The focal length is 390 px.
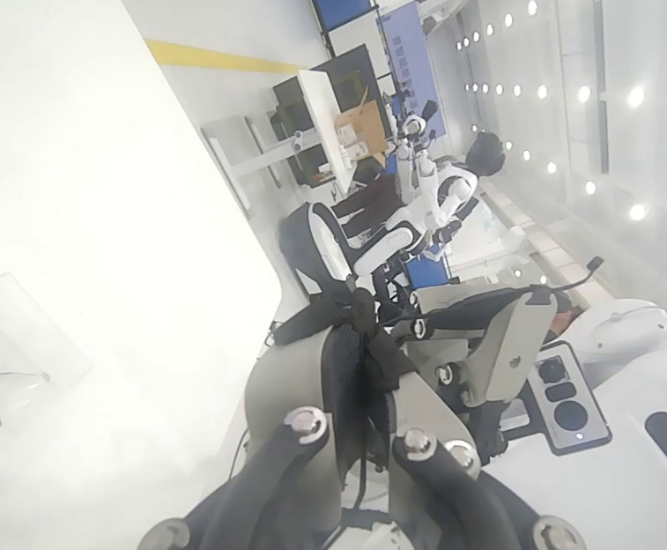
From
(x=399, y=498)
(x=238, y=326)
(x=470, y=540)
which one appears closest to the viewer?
(x=470, y=540)

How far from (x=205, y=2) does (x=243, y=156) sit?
1.08 m

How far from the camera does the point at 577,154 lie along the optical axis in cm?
575.9

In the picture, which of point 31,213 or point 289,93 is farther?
point 289,93

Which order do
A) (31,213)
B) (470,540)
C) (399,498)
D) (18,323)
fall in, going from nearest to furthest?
1. (470,540)
2. (399,498)
3. (18,323)
4. (31,213)

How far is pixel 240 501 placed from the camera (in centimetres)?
7.4

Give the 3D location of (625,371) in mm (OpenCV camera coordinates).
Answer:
(309, 102, 375)

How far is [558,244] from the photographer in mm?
6087

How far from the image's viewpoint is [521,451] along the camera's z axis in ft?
1.22

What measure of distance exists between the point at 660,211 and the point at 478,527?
5.99m

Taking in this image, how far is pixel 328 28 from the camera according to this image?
5602 millimetres

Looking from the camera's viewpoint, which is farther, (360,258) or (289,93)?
(289,93)

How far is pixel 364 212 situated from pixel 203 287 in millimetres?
2681

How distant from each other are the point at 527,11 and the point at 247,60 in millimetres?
5164

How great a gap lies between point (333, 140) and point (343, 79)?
0.98m

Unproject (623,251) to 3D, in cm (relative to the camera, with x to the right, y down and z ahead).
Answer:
(400.3, -29.1, 516.3)

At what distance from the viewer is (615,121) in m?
4.99

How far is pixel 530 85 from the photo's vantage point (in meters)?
6.37

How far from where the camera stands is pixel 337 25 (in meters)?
5.58

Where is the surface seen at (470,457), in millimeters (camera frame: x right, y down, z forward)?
(32, 43, 84)

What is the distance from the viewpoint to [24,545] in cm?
27.4

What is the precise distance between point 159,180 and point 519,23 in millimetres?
7473
